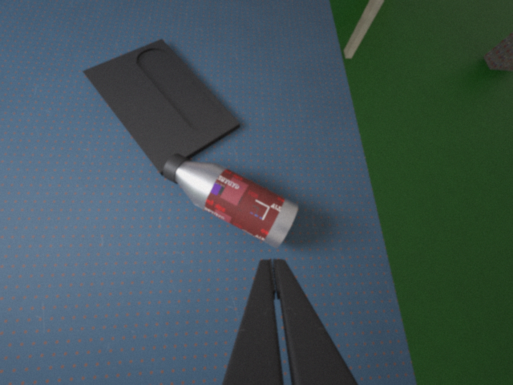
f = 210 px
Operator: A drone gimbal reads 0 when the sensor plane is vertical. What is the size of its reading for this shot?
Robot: approximately 69 deg
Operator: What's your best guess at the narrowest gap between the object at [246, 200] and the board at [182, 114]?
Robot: approximately 0.3 in
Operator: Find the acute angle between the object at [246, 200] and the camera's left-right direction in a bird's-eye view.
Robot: approximately 27 deg
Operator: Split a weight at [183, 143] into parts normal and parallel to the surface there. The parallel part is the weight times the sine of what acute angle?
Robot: approximately 0 deg
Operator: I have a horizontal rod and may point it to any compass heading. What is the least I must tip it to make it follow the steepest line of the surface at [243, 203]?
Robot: approximately 16 deg
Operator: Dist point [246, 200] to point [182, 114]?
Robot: approximately 6.3 in
